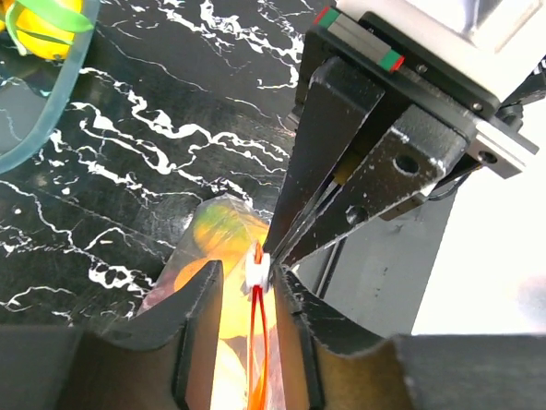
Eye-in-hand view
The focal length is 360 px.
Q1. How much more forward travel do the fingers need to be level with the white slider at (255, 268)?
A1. That'd be 1.2 cm.

